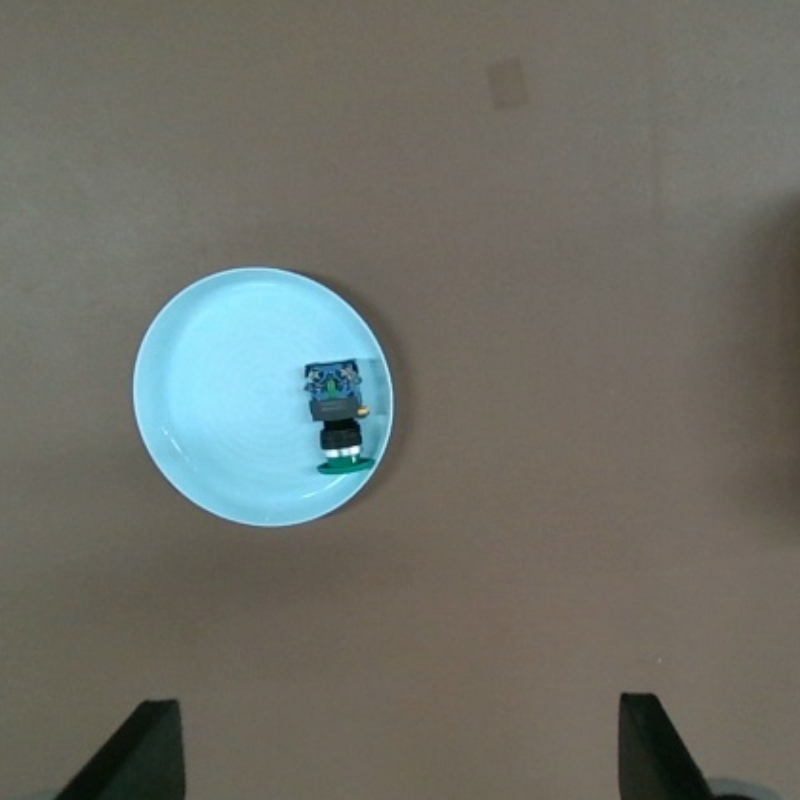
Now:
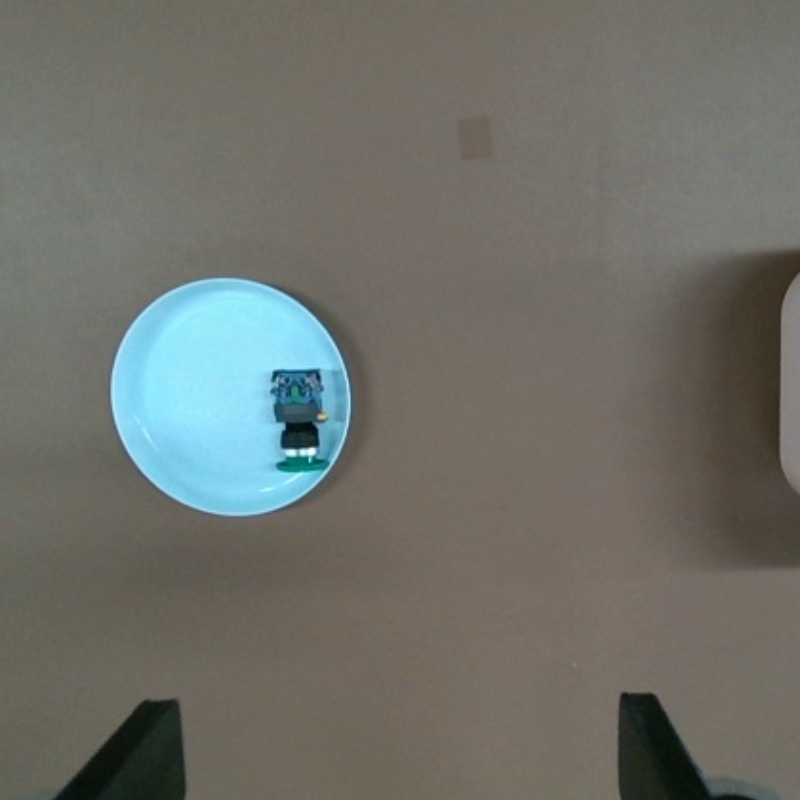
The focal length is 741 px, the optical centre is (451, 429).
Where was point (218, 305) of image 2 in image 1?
[239, 298]
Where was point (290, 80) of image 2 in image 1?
[296, 40]
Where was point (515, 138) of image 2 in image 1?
[552, 79]
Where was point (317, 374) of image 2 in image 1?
[353, 364]
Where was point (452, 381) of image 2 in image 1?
[502, 360]
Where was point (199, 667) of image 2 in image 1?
[254, 688]
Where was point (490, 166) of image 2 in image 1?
[526, 114]
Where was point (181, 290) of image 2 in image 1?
[199, 285]
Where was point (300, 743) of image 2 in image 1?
[367, 762]
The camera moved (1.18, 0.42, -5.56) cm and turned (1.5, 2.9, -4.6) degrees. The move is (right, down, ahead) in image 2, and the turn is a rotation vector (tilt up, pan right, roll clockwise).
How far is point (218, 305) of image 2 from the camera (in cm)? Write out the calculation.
Same point in image 1: (239, 298)
Lens distortion: small
With the camera's turn undone = (239, 298) rotated by (-1.5, -2.9, 4.6) degrees = (210, 298)
Disparity in x = 210 - 218 = -8 px, too small to triangulate
Depth by eye ~ 56.9 cm
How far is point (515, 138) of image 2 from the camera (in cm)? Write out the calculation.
Same point in image 1: (552, 79)
Lens distortion: small
With the camera's turn undone = (552, 79) rotated by (-1.5, -2.9, 4.6) degrees = (540, 112)
Disparity in y = 112 - 138 = -26 px
Pixels from centre = 112 - 429 = -317 px
Depth = (focal length * move down - pixels from centre * move ahead) / disparity = (741 * 0.42 - (-317) * (-5.56)) / (-26) = (311.22 - 1762.52) / (-26) = -1451.3 / (-26) = 55.8 cm
